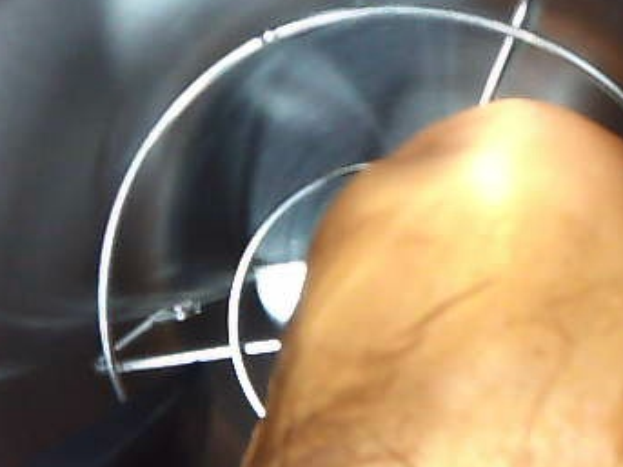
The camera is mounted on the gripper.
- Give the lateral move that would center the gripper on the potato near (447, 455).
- From here, 0.1 centimetres right.
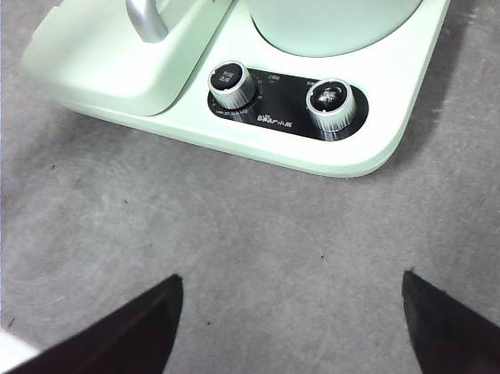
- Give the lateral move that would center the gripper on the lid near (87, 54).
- From here, 17.7 centimetres left.
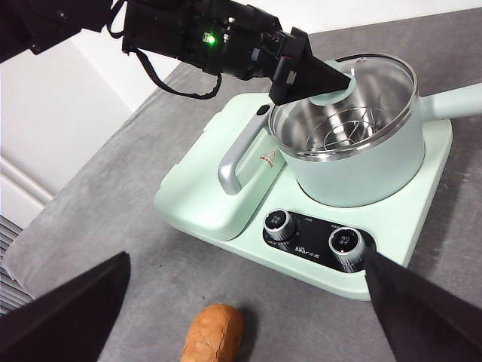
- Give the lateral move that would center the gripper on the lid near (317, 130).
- From here, 8.5 centimetres right.
